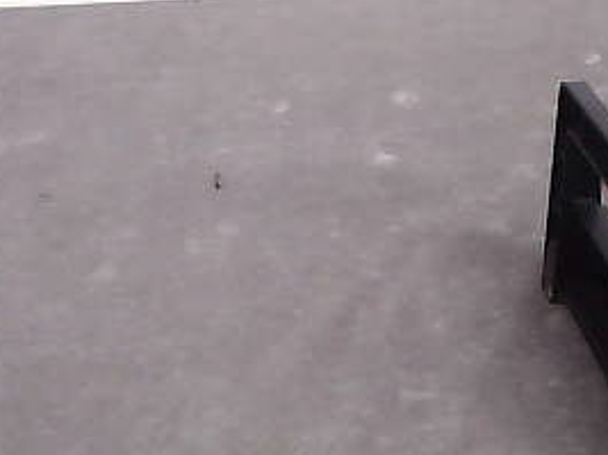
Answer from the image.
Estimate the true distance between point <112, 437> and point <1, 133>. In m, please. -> 0.261
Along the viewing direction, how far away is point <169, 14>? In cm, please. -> 69.2
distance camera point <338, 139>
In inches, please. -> 19.9
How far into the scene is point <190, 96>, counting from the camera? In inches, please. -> 22.3
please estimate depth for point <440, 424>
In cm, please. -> 31.4
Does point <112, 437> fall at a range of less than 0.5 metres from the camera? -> yes
